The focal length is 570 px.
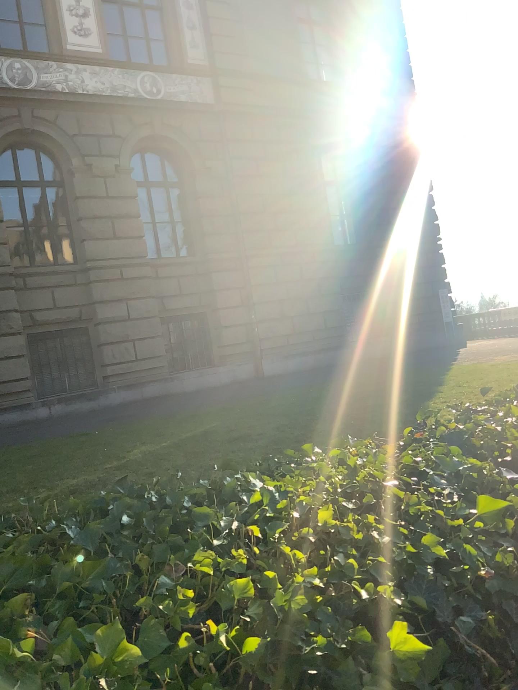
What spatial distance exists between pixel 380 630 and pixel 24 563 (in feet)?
1.88

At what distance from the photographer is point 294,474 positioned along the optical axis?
128 cm

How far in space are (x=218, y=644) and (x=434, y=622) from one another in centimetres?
32

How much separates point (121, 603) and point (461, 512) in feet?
2.13

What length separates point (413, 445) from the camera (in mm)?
1544

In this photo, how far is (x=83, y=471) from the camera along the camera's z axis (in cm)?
473

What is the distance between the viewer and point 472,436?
1.56m

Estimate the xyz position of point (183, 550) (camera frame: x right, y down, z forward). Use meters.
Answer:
(-0.12, 0.35, 0.95)

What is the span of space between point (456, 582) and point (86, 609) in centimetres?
58

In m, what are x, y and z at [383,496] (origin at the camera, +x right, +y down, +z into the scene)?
(0.25, 0.32, 1.17)

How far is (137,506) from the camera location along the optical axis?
110 centimetres

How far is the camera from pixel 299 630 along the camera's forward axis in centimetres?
81

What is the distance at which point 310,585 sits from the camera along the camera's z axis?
2.84ft

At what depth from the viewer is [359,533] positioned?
1018mm

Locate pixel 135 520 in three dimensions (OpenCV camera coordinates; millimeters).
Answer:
(-224, 333, 1044)

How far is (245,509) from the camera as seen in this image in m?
1.10
